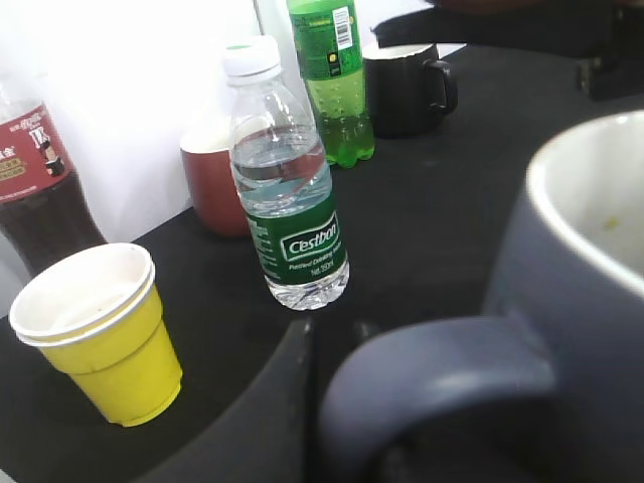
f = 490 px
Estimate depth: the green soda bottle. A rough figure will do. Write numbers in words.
four hundred thirty-one millimetres
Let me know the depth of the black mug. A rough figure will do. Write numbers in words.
four hundred seventy-two millimetres
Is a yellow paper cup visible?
yes
